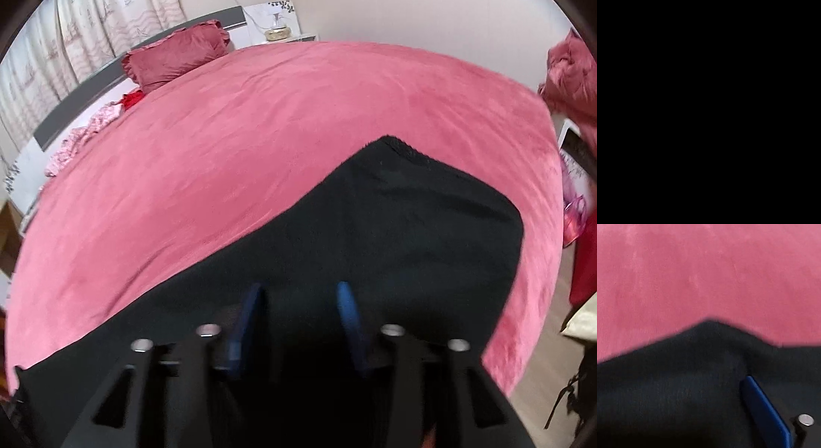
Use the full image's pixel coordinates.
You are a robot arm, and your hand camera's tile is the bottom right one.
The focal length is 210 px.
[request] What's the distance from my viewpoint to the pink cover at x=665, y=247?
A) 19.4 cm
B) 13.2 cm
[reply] A
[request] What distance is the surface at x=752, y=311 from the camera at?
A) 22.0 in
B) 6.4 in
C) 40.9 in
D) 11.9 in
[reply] B
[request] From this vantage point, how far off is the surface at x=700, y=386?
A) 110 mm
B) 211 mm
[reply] A
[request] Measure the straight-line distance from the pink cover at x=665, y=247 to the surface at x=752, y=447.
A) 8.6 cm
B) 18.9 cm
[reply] B
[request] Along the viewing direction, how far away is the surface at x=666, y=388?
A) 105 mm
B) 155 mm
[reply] A
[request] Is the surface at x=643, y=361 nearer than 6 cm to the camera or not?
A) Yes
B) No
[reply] B
